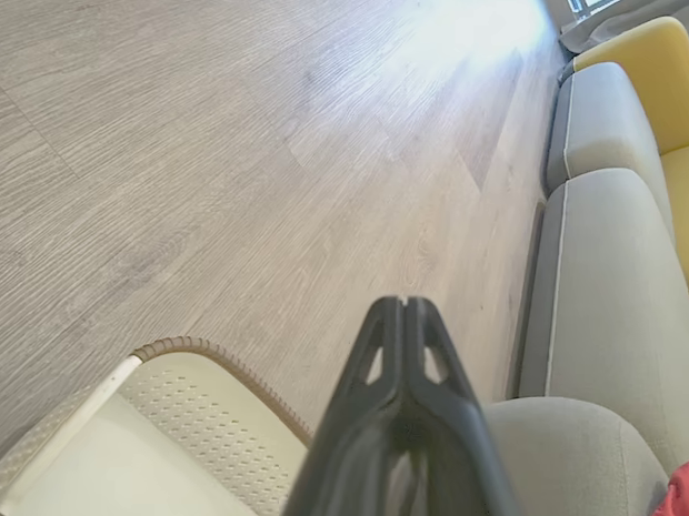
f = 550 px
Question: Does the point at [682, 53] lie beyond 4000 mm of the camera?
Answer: No

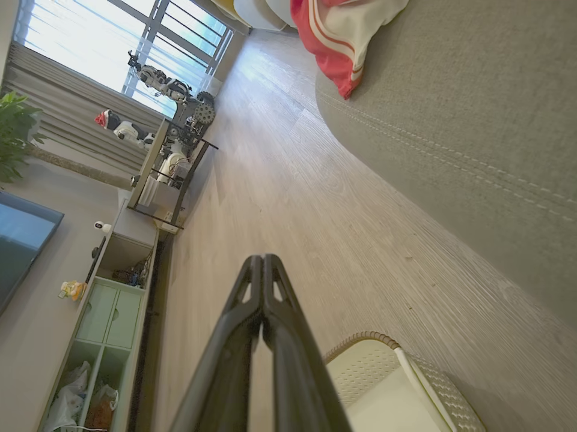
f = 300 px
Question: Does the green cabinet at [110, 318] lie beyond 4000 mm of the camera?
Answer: No

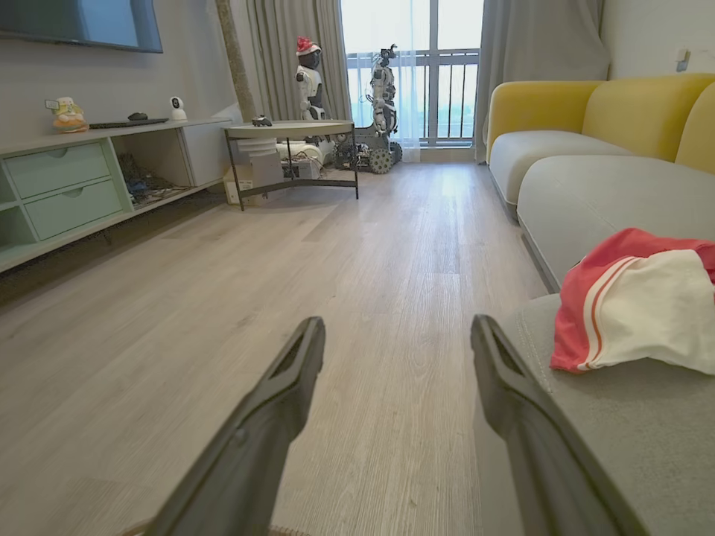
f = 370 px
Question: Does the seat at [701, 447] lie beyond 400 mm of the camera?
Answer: No

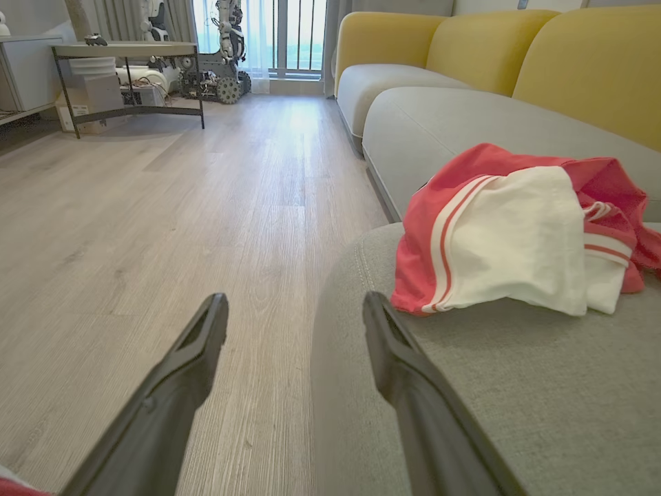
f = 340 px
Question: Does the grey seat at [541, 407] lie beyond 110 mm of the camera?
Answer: Yes

